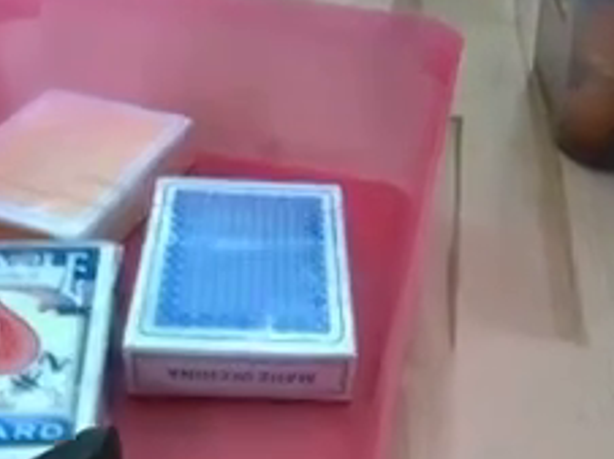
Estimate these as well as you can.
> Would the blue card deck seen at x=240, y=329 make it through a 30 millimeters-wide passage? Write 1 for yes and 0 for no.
0
